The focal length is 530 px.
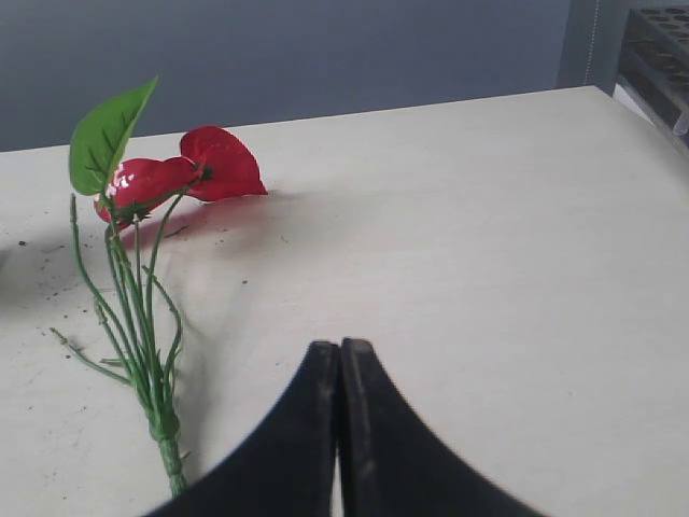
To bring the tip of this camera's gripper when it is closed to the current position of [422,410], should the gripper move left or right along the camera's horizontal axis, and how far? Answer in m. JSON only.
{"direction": "right", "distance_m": 0.047}

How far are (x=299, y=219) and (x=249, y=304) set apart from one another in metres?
0.116

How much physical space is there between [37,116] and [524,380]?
914 mm

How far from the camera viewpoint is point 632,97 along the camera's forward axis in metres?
0.589

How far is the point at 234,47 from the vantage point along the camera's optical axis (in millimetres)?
896

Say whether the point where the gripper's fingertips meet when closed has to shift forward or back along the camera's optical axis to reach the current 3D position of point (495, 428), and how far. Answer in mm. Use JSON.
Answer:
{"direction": "forward", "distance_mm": 178}

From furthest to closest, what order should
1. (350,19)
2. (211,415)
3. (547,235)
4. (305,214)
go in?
(350,19) → (305,214) → (547,235) → (211,415)

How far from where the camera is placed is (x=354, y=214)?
1.598 ft

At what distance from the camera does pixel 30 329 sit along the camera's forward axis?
1.312 ft

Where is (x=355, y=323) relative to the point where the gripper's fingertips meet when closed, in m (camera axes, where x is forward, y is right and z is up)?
(0.252, 0.010, -0.029)

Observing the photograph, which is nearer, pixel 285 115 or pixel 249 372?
pixel 249 372

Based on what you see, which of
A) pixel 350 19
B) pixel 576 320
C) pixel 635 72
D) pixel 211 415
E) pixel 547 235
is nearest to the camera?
pixel 211 415

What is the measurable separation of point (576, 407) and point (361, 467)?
10.89 inches

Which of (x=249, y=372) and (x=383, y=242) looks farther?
(x=383, y=242)

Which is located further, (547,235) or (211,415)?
(547,235)

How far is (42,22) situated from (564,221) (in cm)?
82.6

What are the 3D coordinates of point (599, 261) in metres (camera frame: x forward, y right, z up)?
(0.404, 0.194, -0.018)

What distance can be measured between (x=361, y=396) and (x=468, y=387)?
0.824ft

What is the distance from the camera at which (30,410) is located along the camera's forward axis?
13.25 inches

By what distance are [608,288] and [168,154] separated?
1.588 feet

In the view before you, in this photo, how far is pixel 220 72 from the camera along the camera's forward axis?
915 millimetres

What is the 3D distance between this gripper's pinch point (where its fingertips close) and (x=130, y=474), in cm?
23.2

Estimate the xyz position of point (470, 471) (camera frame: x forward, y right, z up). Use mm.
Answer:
(70, 17, -30)

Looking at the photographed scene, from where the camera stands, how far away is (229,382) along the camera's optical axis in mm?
340

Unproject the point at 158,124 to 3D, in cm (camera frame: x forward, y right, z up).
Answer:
(95.1, -32.7, 20.0)

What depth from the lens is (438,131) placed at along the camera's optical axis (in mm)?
611

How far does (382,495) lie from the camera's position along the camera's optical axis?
0.204ft
